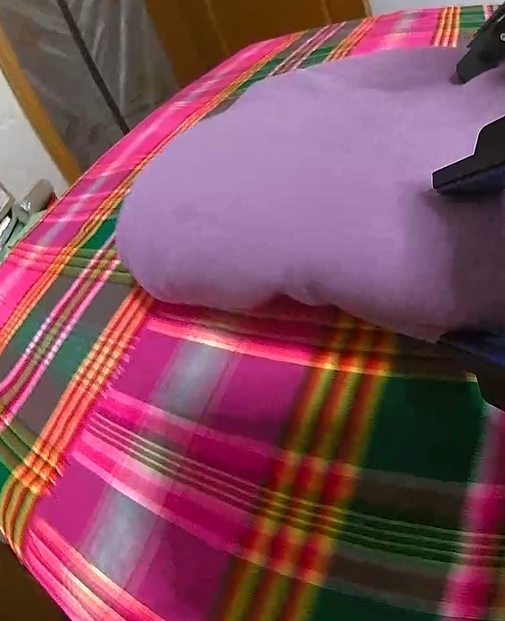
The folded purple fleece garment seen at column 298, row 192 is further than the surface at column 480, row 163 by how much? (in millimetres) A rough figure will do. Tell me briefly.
77 mm.

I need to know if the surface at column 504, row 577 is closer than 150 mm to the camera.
Yep

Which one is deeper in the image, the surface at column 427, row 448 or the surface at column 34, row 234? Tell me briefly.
The surface at column 34, row 234 is the more distant one.

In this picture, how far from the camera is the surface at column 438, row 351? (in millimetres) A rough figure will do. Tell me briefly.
Roughly 136 mm.

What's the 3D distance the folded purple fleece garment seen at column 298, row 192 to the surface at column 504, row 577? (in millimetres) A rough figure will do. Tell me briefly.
Close to 162 mm.

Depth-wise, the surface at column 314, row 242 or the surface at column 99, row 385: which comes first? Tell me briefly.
Going with the surface at column 314, row 242.

